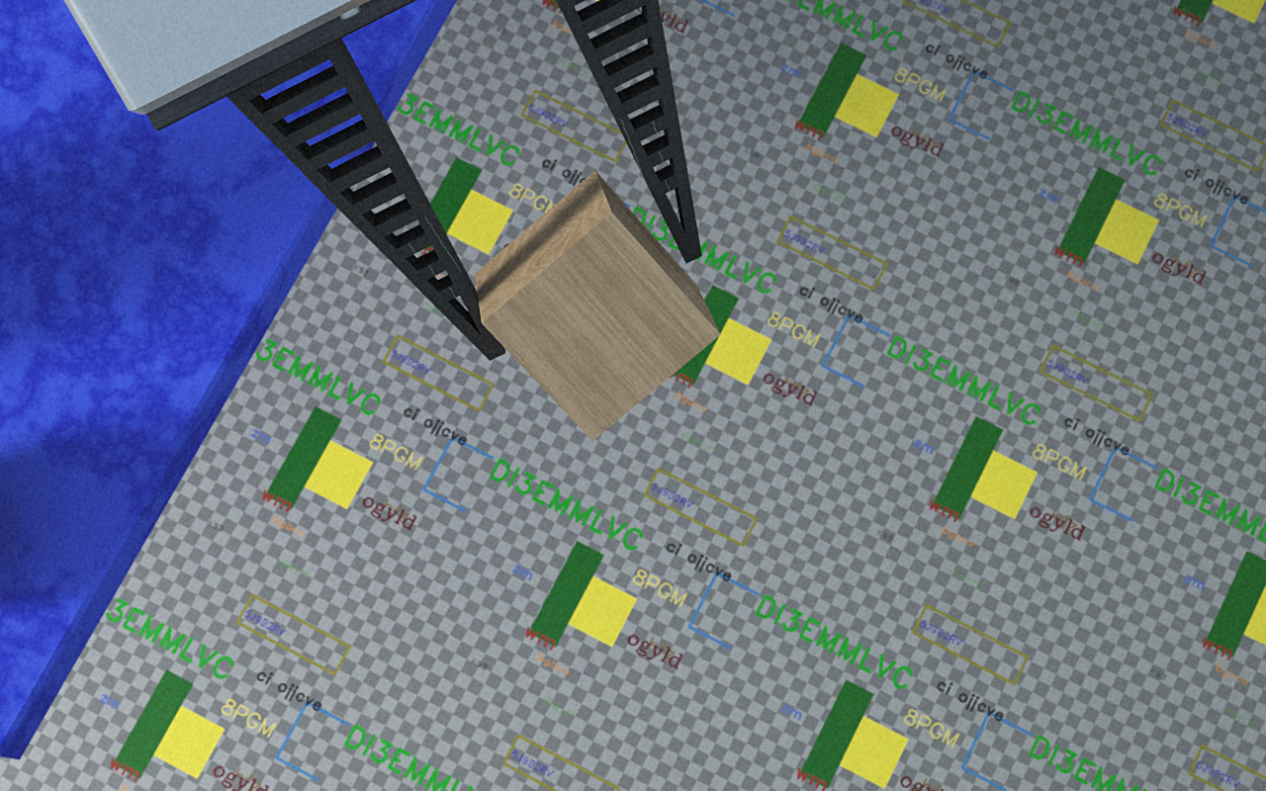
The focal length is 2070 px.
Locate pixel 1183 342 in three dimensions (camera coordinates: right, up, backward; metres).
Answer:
(0.406, 0.039, -1.523)

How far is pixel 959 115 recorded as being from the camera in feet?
5.12

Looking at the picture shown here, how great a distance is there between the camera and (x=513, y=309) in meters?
0.46

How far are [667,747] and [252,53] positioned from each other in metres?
1.07

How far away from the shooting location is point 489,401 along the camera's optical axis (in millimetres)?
1510

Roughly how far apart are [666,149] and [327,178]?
77 mm

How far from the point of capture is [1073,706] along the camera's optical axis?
1.46m

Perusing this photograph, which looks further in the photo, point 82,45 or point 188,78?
point 82,45

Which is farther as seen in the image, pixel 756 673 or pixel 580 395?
pixel 756 673

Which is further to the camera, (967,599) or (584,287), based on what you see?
(967,599)

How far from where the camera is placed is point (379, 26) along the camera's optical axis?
0.88 meters

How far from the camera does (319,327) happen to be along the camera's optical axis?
1.52 m

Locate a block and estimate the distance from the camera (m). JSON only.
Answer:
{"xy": [593, 307], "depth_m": 0.465}

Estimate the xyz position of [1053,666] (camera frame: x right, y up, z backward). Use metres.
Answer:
(0.299, -0.193, -1.470)

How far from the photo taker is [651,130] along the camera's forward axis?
467 mm

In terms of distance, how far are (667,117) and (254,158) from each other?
0.43 m

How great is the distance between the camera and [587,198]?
1.577 feet

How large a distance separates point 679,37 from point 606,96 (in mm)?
1131
